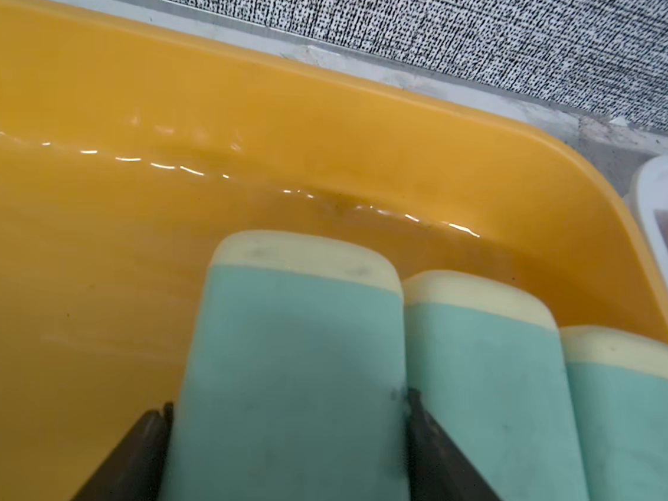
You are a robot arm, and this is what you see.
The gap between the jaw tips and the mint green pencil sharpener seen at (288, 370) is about 1.9 centimetres.
